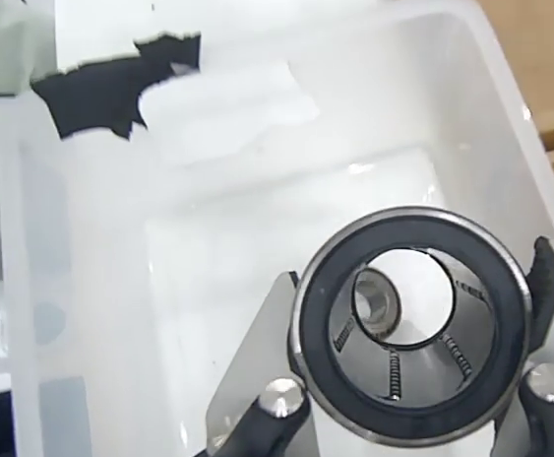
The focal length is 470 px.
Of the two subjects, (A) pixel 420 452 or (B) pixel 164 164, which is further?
(B) pixel 164 164

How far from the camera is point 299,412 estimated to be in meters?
0.086

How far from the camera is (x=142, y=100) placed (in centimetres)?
21.7

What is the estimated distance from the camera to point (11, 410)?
544mm

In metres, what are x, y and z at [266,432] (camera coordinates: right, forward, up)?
(-0.003, 0.083, -0.036)

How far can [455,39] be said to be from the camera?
7.71 inches

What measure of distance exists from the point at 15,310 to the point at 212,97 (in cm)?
11.1

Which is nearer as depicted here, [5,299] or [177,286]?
[5,299]

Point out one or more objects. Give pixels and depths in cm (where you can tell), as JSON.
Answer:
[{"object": "linear bearing", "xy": [411, 322], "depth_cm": 23.5}, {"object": "clear bin", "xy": [506, 82]}, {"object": "steel bearing", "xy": [470, 366]}]

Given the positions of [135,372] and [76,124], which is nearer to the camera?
[76,124]

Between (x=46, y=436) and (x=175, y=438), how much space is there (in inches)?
3.61

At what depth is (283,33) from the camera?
204mm

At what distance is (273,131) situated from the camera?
24.6 cm

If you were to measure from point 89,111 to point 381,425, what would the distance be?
0.179 meters

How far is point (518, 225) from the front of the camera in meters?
0.177

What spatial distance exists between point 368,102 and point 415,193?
5.9 centimetres

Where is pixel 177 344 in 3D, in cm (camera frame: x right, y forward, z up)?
(-5.2, 26.0, -6.0)

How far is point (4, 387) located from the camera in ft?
1.720
